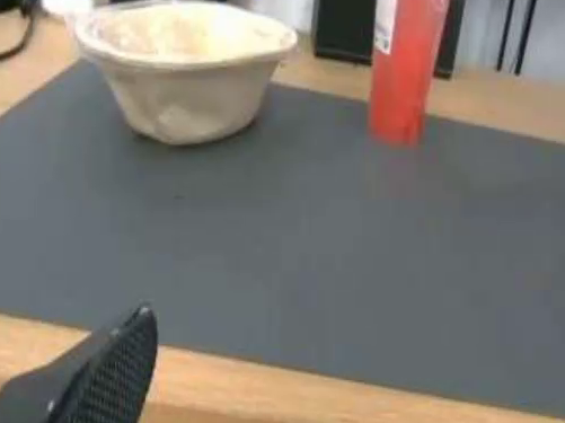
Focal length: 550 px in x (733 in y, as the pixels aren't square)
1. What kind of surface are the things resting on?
They are on a dark grey mat laid over a light wooden surface.
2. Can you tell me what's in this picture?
A beige bowl and a red object with a white label stand on a dark grey mat on a wooden surface, with part of a black gripper in the lower left corner.
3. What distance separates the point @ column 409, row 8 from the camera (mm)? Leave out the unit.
507
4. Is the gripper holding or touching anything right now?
Nothing that can be seen.
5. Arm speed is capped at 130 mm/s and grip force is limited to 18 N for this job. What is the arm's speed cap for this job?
130 mm/s
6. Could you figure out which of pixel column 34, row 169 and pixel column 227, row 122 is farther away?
pixel column 227, row 122
